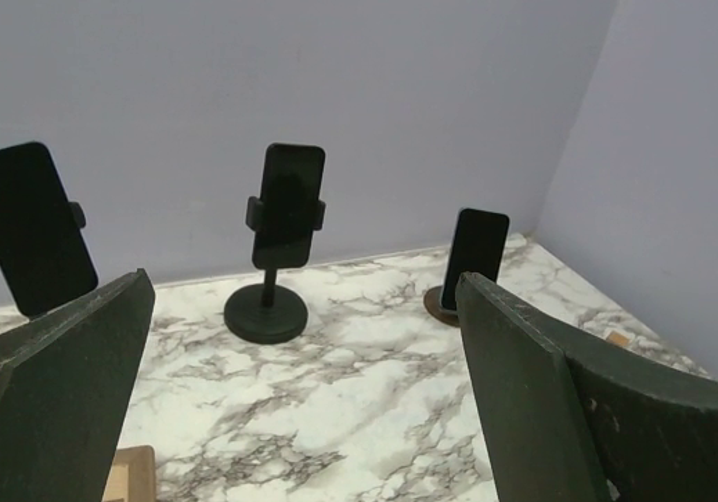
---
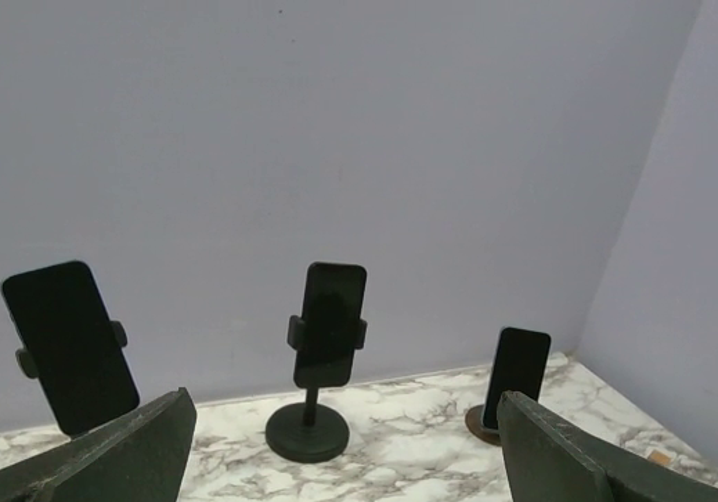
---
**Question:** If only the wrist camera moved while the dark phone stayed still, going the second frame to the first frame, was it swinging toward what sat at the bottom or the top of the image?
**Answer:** The bottom.

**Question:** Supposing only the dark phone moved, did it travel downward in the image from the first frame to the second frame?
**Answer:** Yes.

